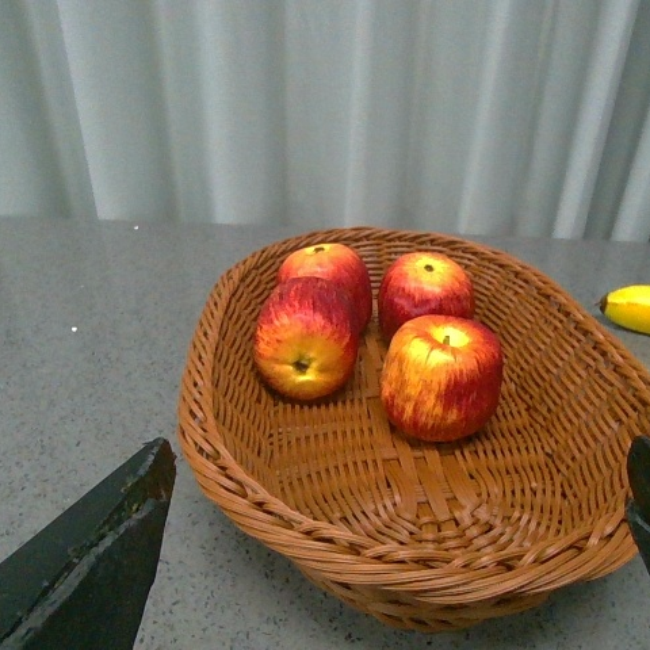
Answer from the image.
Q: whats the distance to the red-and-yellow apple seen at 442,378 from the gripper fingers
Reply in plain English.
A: Distance from the fingertips to the red-and-yellow apple seen at 442,378: 7 in.
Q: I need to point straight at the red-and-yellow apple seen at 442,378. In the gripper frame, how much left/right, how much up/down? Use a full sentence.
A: The in-plane displacement from the gripper axis to the red-and-yellow apple seen at 442,378 amounts to 2 in to the right and 4 in down.
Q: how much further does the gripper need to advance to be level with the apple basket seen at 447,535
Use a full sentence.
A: The remaining forward travel before the fingers are even with the apple basket seen at 447,535 is 4 in.
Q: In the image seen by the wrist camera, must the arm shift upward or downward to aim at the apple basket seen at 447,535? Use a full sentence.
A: To point straight at the apple basket seen at 447,535, the robot's hand shifts in its camera picture down.
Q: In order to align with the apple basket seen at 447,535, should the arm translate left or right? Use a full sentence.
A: For alignment with the apple basket seen at 447,535, the direction of travel is right.
